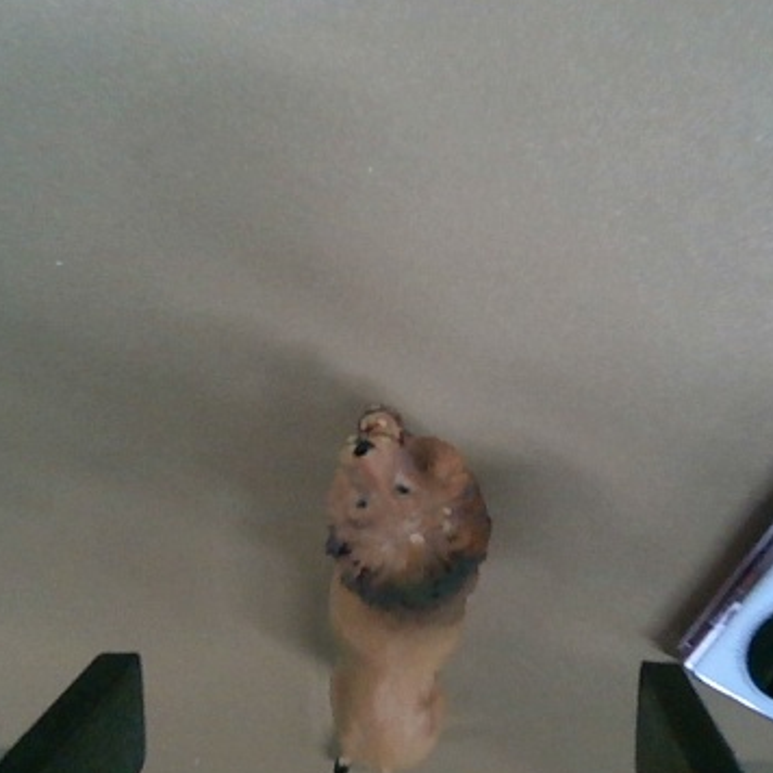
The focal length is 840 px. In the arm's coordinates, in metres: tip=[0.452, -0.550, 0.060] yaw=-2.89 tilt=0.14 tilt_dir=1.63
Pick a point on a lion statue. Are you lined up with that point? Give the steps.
Lion statue: at (398, 606)
Going straight down, the gripper lands at: (397, 681)
Error right in the image ≈ 0.002 m
Error up in the image ≈ 0.024 m
Image right, in the arm's axes = (cos(yaw), sin(yaw)) = (cos(-2.89), sin(-2.89)) = (-0.969, -0.249)
Image up, in the arm's axes = (-sin(yaw), cos(yaw)) = (0.249, -0.969)
Move = error right × image right + error up × image up = 0.002 × (-0.969, -0.249) + 0.024 × (0.249, -0.969) = (0.004, -0.024) m
Goal = tip + move = (0.452, -0.550) + (0.004, -0.024) = (0.456, -0.574) m
Distance to move = √(0.004² + (-0.024)²) = 0.024 m
Lined up (within 0.02 m)? 0.024 ≥ 0.02, so no
